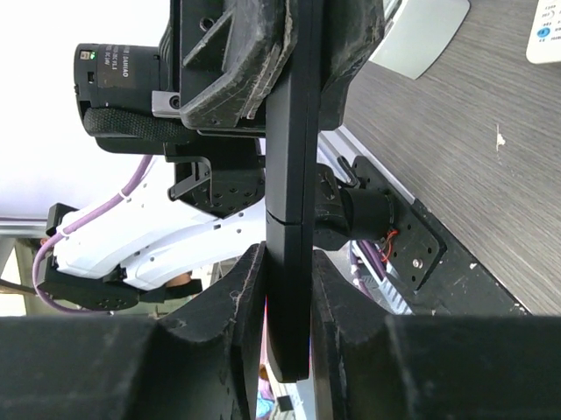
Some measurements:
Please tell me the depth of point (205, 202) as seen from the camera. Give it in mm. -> 311 millimeters
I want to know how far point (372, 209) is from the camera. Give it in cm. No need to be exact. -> 43 centimeters
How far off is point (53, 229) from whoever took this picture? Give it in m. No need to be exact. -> 0.40 meters
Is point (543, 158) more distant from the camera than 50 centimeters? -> no
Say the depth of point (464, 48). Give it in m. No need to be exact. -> 0.36 meters
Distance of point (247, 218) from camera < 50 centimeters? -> yes
